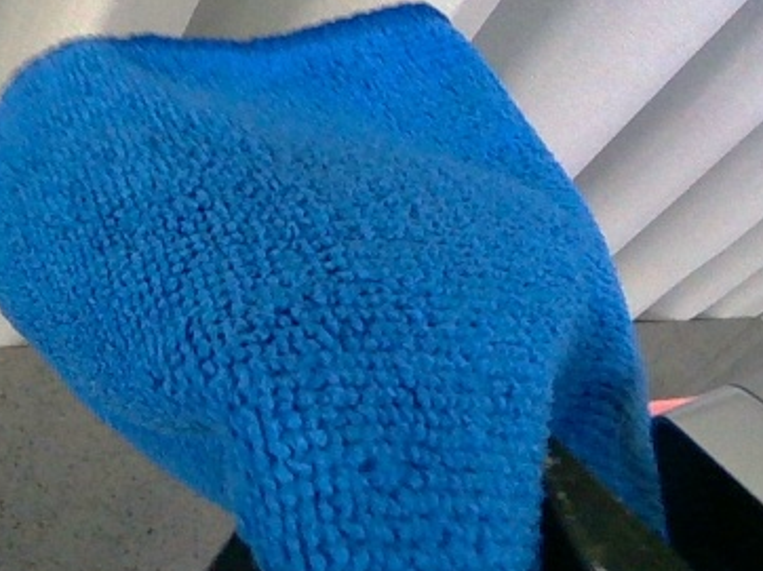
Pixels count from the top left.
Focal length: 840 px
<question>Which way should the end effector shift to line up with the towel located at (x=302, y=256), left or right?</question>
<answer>Left.</answer>
